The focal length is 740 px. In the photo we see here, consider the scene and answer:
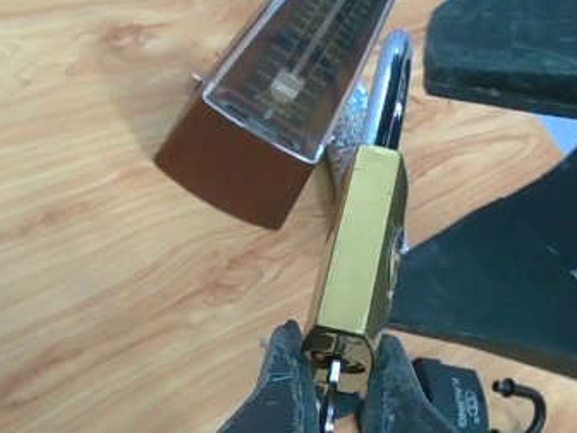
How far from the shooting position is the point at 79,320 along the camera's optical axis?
405mm

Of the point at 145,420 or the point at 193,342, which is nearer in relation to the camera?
the point at 145,420

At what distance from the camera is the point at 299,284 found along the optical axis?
0.48 meters

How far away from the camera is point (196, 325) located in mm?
434

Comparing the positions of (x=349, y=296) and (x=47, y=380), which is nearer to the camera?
(x=349, y=296)

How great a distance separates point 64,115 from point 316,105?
15.9cm

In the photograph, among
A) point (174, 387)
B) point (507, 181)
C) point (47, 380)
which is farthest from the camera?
point (507, 181)

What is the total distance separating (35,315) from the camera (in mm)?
396

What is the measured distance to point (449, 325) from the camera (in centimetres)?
17.7

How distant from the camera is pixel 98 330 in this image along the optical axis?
1.335ft

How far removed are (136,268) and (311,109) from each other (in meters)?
0.14

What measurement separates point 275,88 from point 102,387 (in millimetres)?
189

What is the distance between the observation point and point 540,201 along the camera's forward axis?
7.62 inches

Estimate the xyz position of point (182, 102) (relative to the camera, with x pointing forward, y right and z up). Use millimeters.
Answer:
(523, -71, 78)

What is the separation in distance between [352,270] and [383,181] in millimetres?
15

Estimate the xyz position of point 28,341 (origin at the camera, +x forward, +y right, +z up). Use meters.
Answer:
(0.388, -0.132, -0.064)

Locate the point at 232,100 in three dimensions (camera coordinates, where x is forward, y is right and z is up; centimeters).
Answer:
(44.0, -3.1, 6.7)

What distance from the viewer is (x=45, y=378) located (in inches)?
14.98

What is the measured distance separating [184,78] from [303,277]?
0.17 metres

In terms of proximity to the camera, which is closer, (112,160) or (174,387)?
(174,387)

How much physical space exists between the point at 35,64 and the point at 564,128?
0.53 m

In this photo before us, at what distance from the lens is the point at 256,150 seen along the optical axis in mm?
450

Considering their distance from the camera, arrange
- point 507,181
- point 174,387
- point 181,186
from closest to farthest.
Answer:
point 174,387, point 181,186, point 507,181
